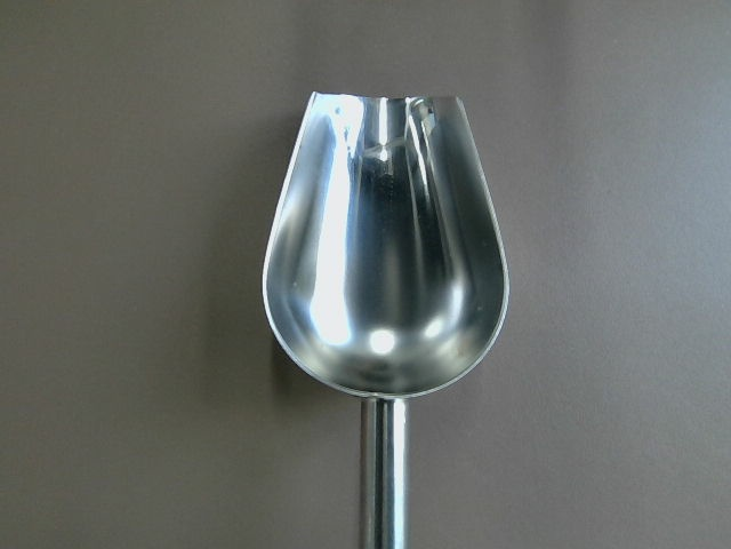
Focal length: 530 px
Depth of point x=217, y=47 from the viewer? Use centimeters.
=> The depth is 26.7 cm.
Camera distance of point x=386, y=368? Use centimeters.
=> 21.5 cm or so.
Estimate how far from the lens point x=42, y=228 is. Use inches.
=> Estimated at 10.0 in.
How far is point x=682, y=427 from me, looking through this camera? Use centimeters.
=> About 24.6 cm.
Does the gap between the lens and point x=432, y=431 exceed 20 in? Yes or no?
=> No
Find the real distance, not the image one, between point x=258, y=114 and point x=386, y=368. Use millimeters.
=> Roughly 141 mm in a straight line.
